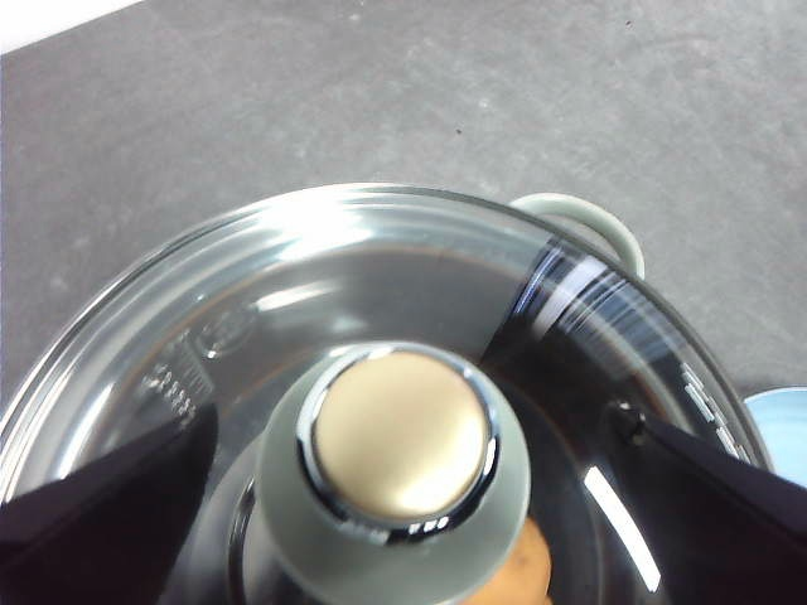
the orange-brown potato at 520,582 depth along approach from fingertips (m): 0.043
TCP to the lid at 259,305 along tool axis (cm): 9.3
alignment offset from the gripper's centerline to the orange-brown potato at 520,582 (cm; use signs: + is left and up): (-3.8, -9.4)
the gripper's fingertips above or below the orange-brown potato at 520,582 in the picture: above
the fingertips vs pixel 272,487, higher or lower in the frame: higher
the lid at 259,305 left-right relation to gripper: left
